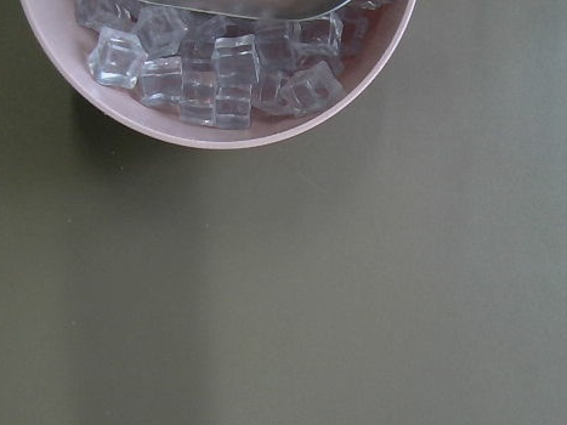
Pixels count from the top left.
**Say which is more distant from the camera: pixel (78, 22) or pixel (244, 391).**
Pixel (244, 391).

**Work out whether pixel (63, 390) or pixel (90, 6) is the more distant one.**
Pixel (63, 390).

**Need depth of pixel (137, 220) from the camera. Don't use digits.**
Thirty-seven centimetres.

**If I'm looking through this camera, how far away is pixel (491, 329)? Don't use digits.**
Thirty-eight centimetres.

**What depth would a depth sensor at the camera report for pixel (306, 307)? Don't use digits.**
Thirty-eight centimetres.

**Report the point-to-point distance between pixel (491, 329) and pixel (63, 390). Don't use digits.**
Twenty-nine centimetres.

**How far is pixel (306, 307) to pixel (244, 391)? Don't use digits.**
Seven centimetres.

